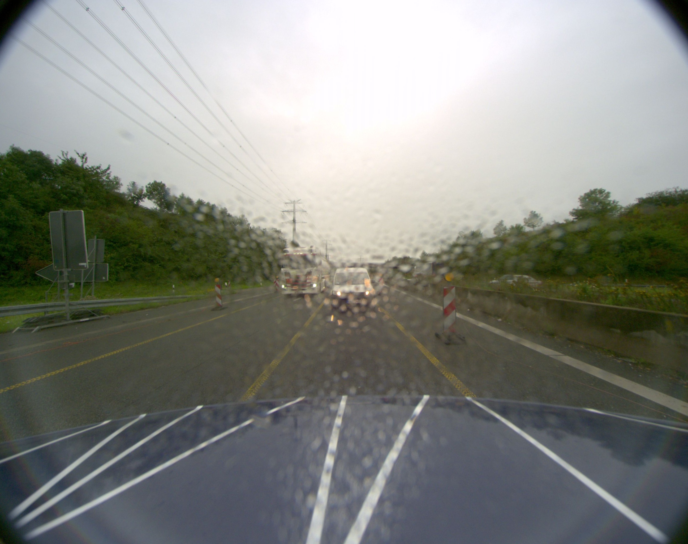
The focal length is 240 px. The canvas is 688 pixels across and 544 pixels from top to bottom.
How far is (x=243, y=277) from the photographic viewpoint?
3854 cm

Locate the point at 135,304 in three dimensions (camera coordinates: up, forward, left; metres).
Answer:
(-1.51, 12.27, 10.67)

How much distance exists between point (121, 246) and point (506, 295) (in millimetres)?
33218

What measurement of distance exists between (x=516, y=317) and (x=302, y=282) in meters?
11.9

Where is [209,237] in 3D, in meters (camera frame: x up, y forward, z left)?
(6.45, 41.52, 23.29)

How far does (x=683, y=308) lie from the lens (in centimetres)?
383

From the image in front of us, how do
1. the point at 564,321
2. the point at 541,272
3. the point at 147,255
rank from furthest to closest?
the point at 541,272 → the point at 147,255 → the point at 564,321

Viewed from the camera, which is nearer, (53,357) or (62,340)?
(53,357)

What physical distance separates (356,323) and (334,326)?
0.76 m

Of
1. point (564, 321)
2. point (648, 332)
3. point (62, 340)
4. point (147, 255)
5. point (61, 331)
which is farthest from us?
point (147, 255)

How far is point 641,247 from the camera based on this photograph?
36190 mm

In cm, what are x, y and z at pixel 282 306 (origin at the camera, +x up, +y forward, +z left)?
(-167, 1250, 324)

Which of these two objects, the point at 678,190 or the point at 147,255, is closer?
the point at 147,255

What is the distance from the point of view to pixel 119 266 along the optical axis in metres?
23.8

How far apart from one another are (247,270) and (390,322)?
36468 millimetres

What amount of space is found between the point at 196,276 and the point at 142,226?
7.56 metres

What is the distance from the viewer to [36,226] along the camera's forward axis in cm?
2232

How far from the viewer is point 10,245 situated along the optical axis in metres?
18.9

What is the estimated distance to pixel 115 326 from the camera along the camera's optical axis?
28.1ft

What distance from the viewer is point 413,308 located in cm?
1074

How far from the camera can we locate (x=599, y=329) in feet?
14.8

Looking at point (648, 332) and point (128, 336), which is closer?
point (648, 332)

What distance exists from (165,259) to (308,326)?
1120 inches
